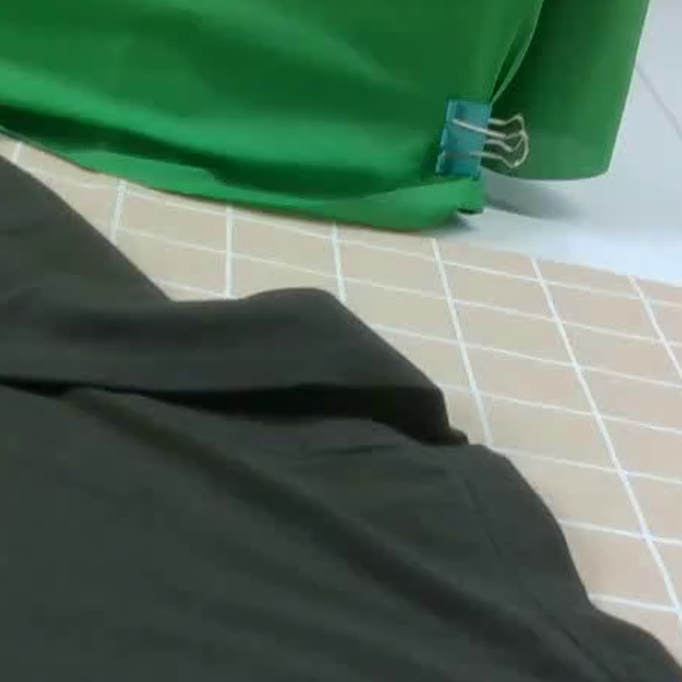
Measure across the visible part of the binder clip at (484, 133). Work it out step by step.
Physical size ≈ 3.4 cm
Edge pixels: (478, 178), (489, 106)
Apparent size = √((489 − 478)² + (178 − 106)²) = 73 px
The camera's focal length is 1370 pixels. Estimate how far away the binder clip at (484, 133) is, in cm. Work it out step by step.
Depth = focal length × physical size ÷ apparent size = 1370 × 3.4 ÷ 73 = 63.8 cm
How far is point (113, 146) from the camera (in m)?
0.65
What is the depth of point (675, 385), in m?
0.56
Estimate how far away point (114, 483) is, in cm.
42.0
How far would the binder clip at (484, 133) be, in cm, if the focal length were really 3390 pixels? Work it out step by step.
Depth = focal length × physical size ÷ apparent size = 3390 × 3.4 ÷ 73 = 157.9 cm
